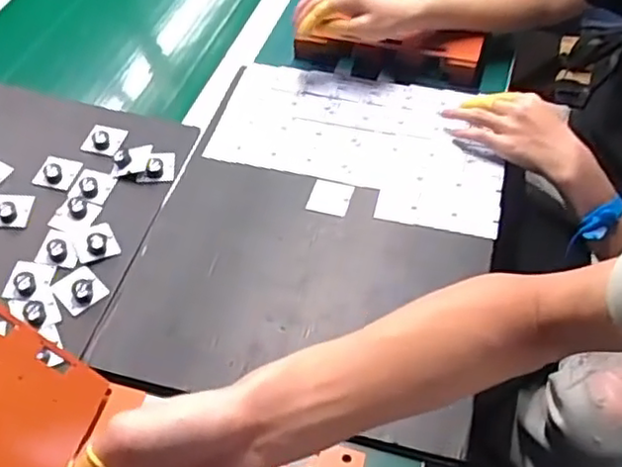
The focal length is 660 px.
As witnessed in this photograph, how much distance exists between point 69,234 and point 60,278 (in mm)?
56

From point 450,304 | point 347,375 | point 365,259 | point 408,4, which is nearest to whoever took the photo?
point 347,375

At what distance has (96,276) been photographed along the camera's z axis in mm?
687

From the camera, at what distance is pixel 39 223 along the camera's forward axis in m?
0.73

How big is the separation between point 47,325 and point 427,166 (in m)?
0.45

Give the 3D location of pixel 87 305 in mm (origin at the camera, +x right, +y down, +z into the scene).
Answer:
(-231, 74, 668)

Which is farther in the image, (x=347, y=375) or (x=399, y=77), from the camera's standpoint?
(x=399, y=77)

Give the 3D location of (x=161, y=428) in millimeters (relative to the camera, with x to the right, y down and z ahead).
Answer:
(-81, 105, 348)

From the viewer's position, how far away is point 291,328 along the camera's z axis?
652 millimetres

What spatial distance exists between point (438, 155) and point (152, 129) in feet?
1.18

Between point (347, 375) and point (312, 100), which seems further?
point (312, 100)

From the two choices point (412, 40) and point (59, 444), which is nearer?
point (59, 444)

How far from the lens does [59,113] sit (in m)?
0.84

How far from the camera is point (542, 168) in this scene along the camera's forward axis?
753 mm

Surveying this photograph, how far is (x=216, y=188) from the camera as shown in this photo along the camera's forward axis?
757 mm

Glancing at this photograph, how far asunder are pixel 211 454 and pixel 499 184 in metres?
0.51

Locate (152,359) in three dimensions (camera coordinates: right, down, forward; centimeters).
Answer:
(-15.4, 12.2, 63.1)

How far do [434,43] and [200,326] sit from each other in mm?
479

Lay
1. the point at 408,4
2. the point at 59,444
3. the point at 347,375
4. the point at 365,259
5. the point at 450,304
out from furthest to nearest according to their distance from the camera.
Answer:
the point at 408,4 → the point at 365,259 → the point at 59,444 → the point at 450,304 → the point at 347,375

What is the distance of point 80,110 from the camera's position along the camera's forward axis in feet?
2.77

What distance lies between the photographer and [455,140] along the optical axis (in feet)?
2.62

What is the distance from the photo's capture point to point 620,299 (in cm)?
39.4

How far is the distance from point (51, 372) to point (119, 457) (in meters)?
0.21
